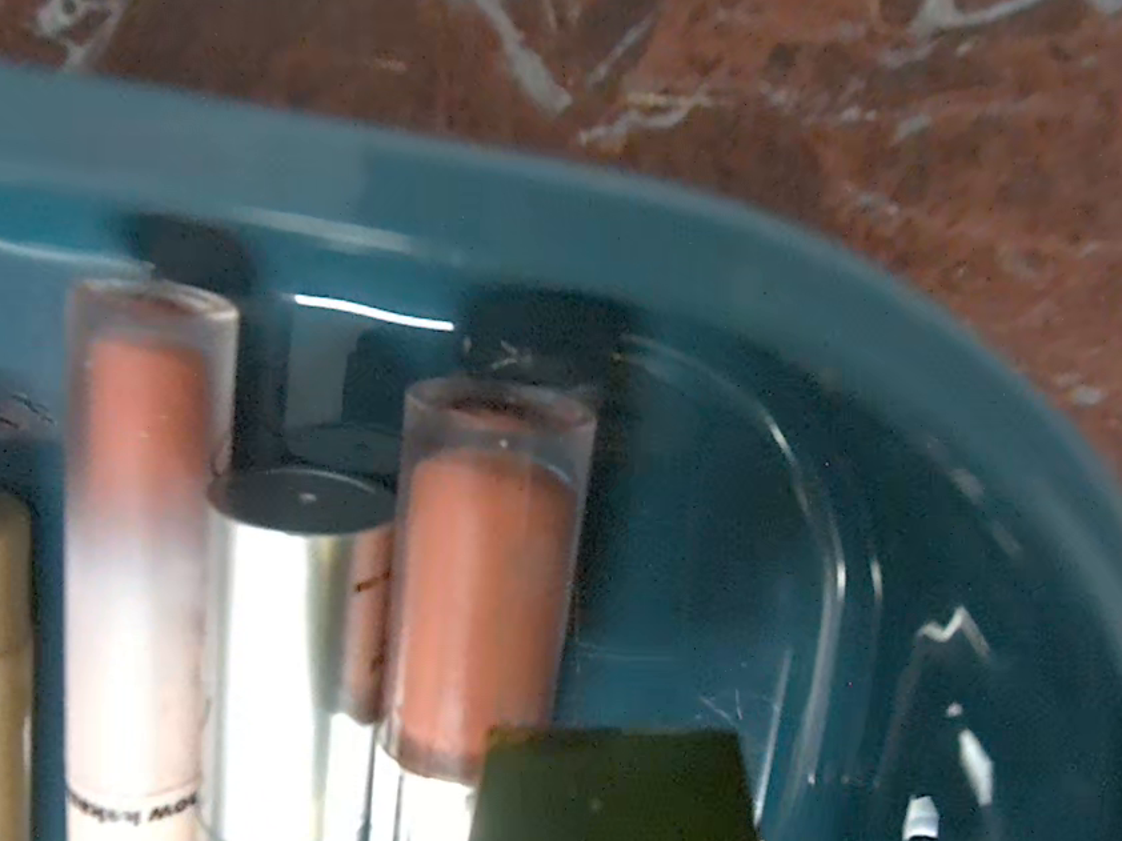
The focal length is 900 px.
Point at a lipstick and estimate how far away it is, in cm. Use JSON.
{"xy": [153, 335], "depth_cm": 10.4}
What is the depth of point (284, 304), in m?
0.115
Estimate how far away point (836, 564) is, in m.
0.119
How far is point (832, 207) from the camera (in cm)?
10.9
